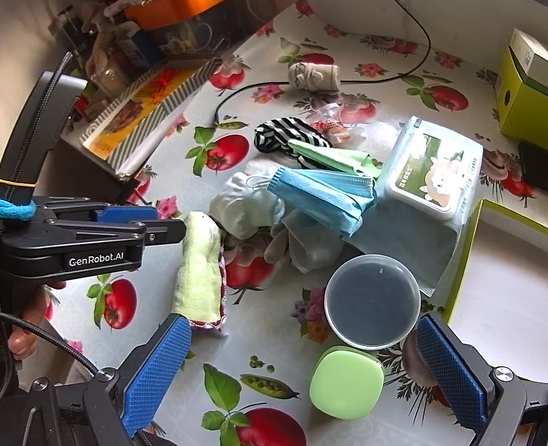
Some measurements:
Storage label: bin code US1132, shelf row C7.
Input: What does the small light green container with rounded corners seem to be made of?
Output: It seems to be made of plastic.
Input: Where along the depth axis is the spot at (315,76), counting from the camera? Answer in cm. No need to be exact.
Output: 36 cm
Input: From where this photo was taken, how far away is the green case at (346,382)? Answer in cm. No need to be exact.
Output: 15 cm
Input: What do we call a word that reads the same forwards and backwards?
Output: It is called a palindrome.
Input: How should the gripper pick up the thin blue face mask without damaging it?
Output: Pinch it gently, without tugging
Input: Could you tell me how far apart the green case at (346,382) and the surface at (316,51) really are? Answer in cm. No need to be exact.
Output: 54 cm
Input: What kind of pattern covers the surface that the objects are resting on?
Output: Fruit and flowers
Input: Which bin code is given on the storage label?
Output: US1132
